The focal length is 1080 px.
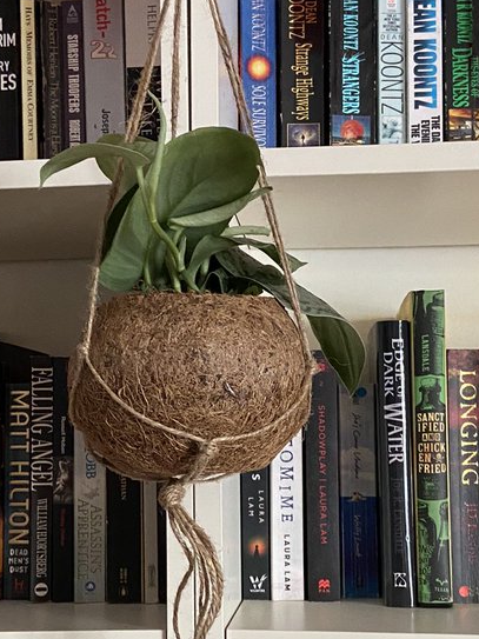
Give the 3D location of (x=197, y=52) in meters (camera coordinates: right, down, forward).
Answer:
(-0.03, -0.19, 0.80)

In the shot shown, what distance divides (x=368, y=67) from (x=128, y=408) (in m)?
0.49

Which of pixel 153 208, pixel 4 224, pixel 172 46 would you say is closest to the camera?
pixel 153 208

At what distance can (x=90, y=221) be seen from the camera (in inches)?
37.0

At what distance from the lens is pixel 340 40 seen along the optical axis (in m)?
0.95

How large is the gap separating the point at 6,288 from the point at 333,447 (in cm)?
39

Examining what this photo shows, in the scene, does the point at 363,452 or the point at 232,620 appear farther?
the point at 363,452

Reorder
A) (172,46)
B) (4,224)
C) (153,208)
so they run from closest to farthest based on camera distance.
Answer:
1. (153,208)
2. (172,46)
3. (4,224)

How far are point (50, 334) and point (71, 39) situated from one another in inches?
11.8

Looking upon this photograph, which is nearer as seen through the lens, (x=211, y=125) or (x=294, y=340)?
(x=294, y=340)

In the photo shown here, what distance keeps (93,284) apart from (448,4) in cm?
50

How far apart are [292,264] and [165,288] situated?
0.12 meters

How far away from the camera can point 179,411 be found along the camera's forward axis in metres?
0.57

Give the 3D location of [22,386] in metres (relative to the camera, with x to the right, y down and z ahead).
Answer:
(-0.20, 0.06, 0.98)

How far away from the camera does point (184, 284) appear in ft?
2.05

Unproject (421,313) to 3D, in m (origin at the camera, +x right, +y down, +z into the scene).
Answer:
(0.15, 0.00, 0.91)

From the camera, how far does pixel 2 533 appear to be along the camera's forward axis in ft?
3.17

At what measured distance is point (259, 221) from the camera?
0.89 metres

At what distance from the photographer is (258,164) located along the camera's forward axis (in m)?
0.61

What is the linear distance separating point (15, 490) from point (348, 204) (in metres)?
0.39

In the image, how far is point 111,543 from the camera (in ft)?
3.10

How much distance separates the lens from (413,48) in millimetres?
945

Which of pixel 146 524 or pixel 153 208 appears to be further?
pixel 146 524
